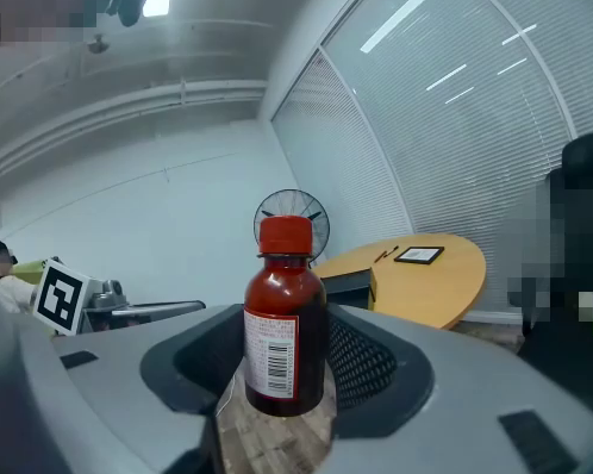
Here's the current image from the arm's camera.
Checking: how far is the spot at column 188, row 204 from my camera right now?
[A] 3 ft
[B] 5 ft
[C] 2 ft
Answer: B
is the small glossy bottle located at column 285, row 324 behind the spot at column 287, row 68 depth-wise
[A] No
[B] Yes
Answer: A
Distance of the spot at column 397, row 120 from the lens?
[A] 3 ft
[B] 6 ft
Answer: A
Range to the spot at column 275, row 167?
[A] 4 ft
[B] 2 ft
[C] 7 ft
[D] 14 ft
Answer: C
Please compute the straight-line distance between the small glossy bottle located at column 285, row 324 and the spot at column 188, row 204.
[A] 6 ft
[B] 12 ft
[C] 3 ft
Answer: A
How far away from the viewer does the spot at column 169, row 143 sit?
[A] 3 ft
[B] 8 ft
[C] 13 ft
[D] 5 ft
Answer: D
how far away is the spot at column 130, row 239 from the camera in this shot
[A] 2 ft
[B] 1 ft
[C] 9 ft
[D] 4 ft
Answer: D
